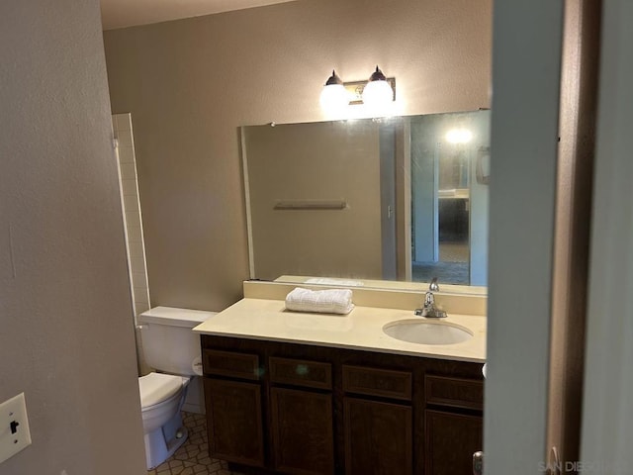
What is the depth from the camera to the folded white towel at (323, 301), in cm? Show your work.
Opposite edges: (284, 300), (353, 302)
Physical span across the line of sight: about 34.8 cm
Span in pixels = sqrt((353 - 284)^2 + (302 - 300)^2) = 69 px
Focal length: about 470 px
Distance from the camera = focal length * physical span / span in pixels = 470 * 34.8 / 69 = 237.0 cm
